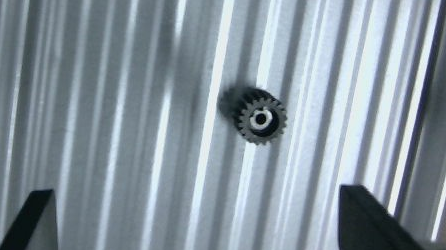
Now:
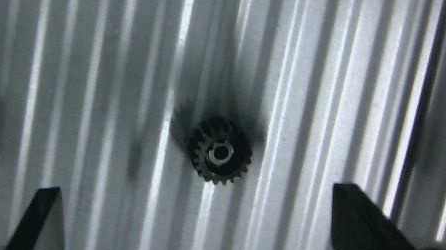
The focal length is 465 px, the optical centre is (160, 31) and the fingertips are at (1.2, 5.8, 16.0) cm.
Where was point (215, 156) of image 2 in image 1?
[256, 122]
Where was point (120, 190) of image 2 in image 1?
[176, 154]
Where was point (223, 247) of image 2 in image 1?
[263, 200]
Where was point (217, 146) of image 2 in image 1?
[257, 113]
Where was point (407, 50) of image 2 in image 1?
[415, 29]
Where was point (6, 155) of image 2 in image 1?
[81, 127]
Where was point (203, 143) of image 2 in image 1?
[246, 111]
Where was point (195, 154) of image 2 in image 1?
[239, 120]
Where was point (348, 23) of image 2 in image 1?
[364, 7]
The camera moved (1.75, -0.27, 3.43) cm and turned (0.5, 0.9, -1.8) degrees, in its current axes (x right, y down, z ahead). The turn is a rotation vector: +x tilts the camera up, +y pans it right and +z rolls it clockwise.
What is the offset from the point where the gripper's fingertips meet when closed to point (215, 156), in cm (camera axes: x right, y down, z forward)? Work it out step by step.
In image 1: (256, 122)
Lens distortion: small
Without the rotation = (256, 122) rotated by (-0.5, -0.9, 1.8) degrees = (246, 129)
Parallax in x = 246 - 215 = 31 px
Pixels from centre = 246 - 160 = 86 px
Depth = (focal length · move right - pixels from centre · move ahead) / parallax = (465 · 1.75 - 86 · 3.43) / 31 = (813.75 - 294.98) / 31 = 518.77 / 31 = 16.7 cm
Right of the camera = (x - centre x) · depth / focal length = (215 - 160) · 16.7 / 465 = 2.0 cm
Down from the camera = (y - centre y) · depth / focal length = (156 - 31) · 16.7 / 465 = 4.5 cm
From the fingertips = (right, down, depth) - fingertips = (2.0, 4.5, 16.7) - (1.2, 5.8, 16.0) = (0.8, -1.3, 0.7) cm
Between the fingers? maybe
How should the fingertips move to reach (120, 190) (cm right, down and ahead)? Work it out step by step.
In image 1: (176, 154)
Lens distortion: small
Without the rotation = (176, 154) rotated by (-0.5, -0.9, 1.8) degrees = (165, 159)
Parallax in x = 165 - 120 = 45 px
Pixels from centre = 165 - 160 = 5 px
Depth = (focal length · move right - pixels from centre · move ahead) / parallax = (465 · 1.75 - 5 · 3.43) / 45 = (813.75 - 17.15) / 45 = 796.6 / 45 = 17.7 cm
Right of the camera = (x - centre x) · depth / focal length = (120 - 160) · 17.7 / 465 = -1.5 cm
Down from the camera = (y - centre y) · depth / focal length = (190 - 31) · 17.7 / 465 = 6.1 cm
From the fingertips = (right, down, depth) - fingertips = (-1.5, 6.1, 17.7) - (1.2, 5.8, 16.0) = (-2.7, 0.3, 1.7) cm
Between the fingers? no
